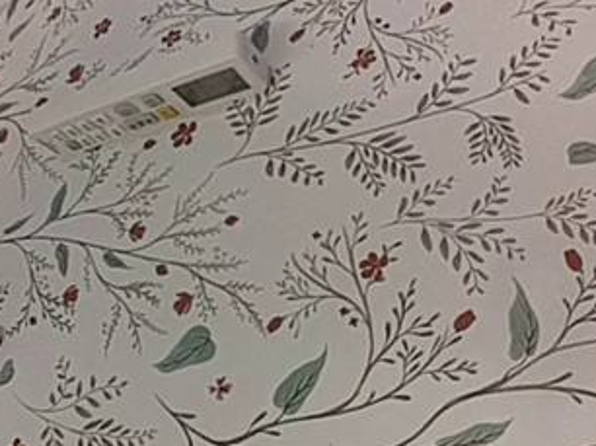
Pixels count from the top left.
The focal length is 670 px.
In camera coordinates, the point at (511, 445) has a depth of 9.1 inches.
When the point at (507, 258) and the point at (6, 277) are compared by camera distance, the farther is the point at (6, 277).
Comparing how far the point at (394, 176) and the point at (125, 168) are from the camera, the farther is the point at (125, 168).
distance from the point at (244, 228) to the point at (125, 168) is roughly 3.8 inches
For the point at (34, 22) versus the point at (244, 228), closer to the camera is the point at (244, 228).
